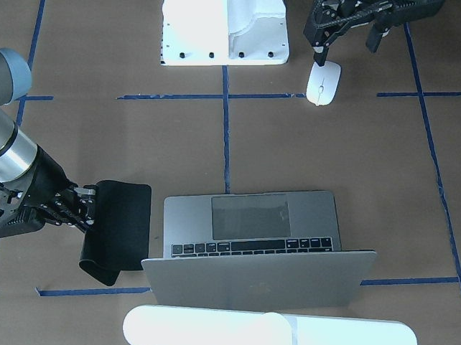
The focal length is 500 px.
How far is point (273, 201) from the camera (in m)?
0.89
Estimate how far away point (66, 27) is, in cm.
105.7
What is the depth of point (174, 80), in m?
1.01
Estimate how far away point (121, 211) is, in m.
0.88
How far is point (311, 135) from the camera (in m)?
0.97
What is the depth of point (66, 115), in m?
0.96
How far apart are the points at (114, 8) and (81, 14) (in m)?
0.07
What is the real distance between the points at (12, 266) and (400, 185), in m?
0.70
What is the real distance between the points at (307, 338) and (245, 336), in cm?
5.8
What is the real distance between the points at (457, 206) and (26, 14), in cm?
97.5
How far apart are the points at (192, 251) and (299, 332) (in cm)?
41.6
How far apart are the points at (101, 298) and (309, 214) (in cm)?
38.2
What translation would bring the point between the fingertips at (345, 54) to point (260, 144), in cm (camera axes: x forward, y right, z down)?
21.8, -12.7, 9.7
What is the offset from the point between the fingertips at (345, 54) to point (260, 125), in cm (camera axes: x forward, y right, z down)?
23.3, -12.7, 5.8
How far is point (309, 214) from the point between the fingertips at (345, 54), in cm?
27.9
